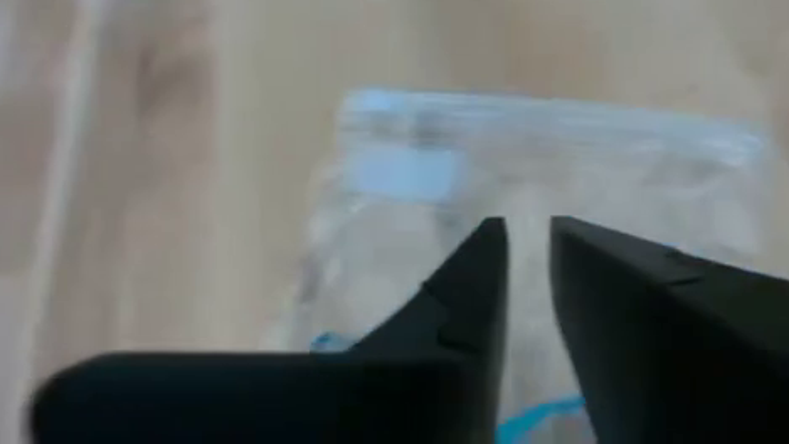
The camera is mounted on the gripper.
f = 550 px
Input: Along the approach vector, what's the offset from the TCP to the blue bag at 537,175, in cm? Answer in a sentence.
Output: To be level with the blue bag at 537,175, the gripper must still advance 9.6 cm.
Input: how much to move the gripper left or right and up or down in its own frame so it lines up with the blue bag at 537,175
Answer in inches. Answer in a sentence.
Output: To center the blue bag at 537,175 on the tool axis, the gripper moves 0.5 in right and 1.1 in down.
